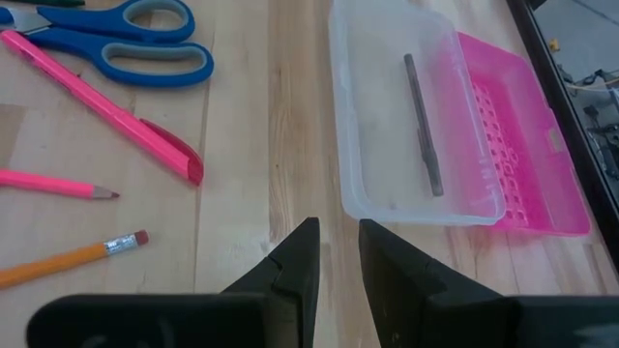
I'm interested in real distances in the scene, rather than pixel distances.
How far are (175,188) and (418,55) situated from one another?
27.6 centimetres

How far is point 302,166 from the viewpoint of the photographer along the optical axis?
0.758 feet

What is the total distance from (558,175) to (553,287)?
0.12m

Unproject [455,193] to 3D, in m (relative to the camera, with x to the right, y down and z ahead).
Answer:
(0.125, 0.016, 0.271)

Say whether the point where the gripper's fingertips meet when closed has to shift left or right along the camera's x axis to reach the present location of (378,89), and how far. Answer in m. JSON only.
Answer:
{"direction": "right", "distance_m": 0.053}

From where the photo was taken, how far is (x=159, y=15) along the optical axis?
22.7cm

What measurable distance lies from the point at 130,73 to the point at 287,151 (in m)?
0.11

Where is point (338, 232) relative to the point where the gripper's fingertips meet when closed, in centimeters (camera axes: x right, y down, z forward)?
(0.9, 2.2, 11.4)

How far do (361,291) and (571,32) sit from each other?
3.92 metres

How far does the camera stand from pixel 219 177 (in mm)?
203

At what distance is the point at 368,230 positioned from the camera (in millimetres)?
94

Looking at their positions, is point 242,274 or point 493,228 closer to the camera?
point 242,274

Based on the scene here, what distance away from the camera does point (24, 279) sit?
5.68 inches

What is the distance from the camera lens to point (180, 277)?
173 mm

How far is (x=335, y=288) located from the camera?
0.678 ft

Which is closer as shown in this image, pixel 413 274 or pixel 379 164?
pixel 413 274

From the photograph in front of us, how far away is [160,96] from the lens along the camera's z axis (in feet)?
0.68

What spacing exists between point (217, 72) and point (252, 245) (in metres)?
0.13

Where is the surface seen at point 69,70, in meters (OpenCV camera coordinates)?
(-0.147, -0.064, 0.189)

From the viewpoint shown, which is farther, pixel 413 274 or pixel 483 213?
pixel 483 213

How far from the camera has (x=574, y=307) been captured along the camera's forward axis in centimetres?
3.5

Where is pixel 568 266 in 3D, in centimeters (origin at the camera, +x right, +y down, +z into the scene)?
(26.1, 9.2, 31.5)

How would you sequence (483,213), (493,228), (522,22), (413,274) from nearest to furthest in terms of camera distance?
(413,274) < (483,213) < (493,228) < (522,22)

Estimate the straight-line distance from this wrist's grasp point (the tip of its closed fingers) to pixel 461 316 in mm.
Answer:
63

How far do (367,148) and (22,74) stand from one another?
22.9 cm

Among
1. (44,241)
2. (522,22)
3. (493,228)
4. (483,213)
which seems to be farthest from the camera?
(522,22)

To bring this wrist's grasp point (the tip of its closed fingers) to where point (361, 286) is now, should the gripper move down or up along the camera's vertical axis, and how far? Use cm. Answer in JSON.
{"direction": "down", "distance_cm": 5.8}
